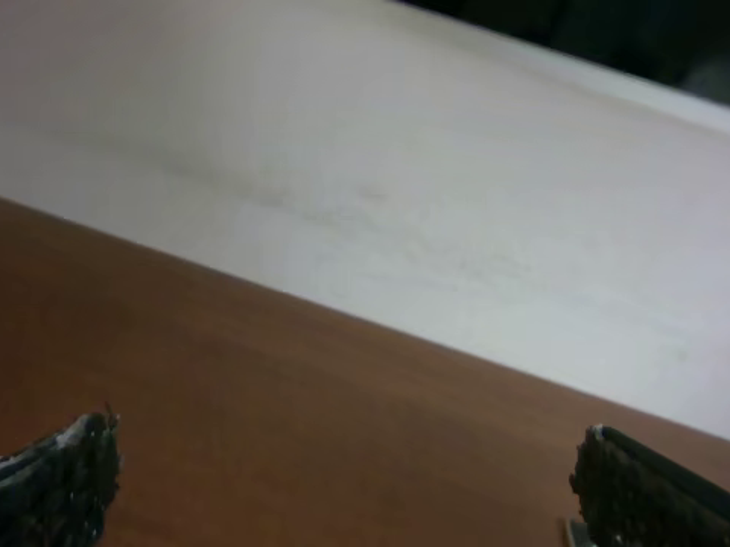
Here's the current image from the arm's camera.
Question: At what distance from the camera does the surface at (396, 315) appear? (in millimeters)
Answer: 676 mm

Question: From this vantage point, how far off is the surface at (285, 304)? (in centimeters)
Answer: 65.5 cm

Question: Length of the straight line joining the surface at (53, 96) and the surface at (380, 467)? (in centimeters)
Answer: 60.0 cm

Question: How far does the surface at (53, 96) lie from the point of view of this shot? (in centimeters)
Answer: 61.8 cm

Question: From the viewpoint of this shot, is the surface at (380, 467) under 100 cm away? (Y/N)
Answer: Y

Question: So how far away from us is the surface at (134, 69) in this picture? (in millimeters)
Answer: 596 mm

